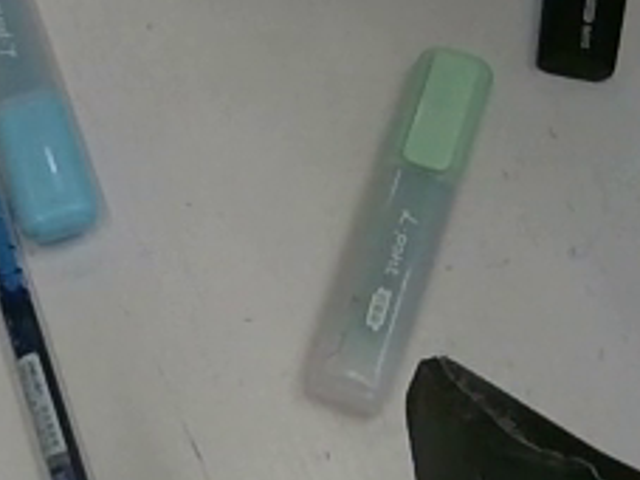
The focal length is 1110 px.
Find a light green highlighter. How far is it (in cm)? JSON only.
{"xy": [356, 357], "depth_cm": 31.4}
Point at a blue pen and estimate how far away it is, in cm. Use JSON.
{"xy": [29, 345], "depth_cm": 31.8}
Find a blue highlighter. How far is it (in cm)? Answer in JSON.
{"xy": [23, 103], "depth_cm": 33.5}
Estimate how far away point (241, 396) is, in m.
0.317
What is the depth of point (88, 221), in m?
0.326
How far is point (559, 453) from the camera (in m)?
0.108
